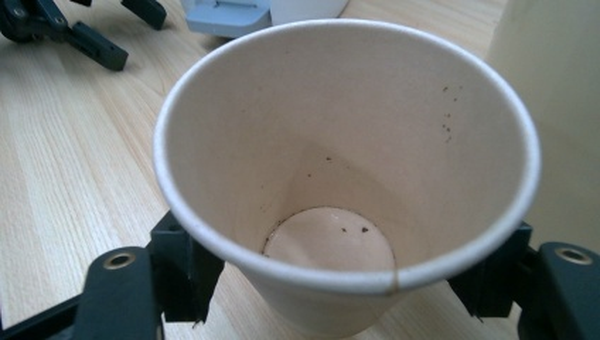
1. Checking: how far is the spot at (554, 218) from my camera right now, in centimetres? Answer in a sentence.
The camera is separated from the spot at (554, 218) by 11.7 cm.
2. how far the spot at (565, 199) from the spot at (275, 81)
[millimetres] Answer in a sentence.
Taking depth into account, the spot at (565, 199) and the spot at (275, 81) are 110 mm apart.
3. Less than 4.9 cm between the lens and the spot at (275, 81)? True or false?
False
